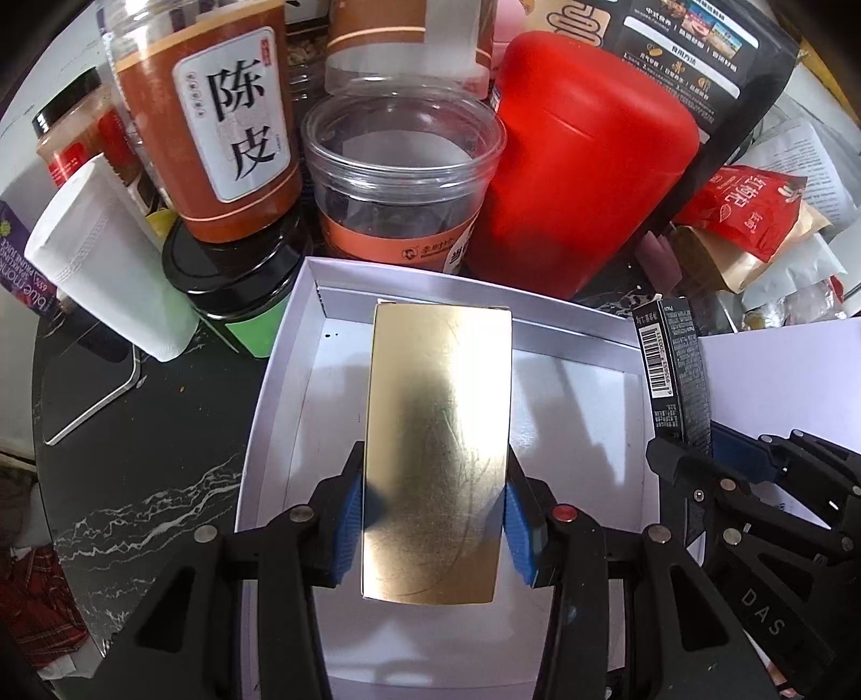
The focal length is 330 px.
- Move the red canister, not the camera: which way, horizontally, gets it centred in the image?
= left
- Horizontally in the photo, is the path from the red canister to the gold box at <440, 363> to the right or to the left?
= left
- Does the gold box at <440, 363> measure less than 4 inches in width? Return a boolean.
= True
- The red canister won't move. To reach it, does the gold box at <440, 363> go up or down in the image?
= up
